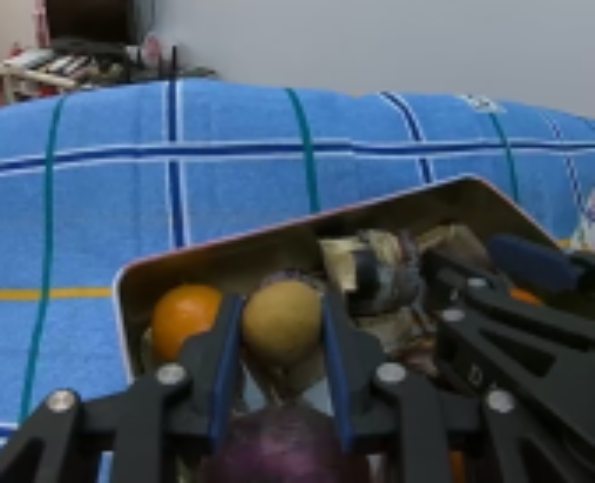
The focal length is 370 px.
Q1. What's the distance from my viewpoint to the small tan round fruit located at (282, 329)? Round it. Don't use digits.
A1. ten centimetres

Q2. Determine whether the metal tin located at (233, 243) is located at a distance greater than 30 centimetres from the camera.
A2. no

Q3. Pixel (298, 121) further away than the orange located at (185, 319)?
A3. yes

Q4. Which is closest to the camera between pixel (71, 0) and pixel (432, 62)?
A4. pixel (432, 62)

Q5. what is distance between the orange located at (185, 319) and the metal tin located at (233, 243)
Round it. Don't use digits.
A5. four centimetres

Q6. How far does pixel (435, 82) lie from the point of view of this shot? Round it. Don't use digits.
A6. one hundred two centimetres

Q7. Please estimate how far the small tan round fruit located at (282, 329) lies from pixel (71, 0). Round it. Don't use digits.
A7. two hundred centimetres

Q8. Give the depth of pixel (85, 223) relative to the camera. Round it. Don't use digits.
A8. eighteen centimetres

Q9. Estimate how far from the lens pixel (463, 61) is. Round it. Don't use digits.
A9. ninety-three centimetres

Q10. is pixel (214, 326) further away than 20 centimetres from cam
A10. no

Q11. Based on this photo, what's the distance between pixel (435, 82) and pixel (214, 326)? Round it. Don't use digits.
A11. one hundred fifteen centimetres

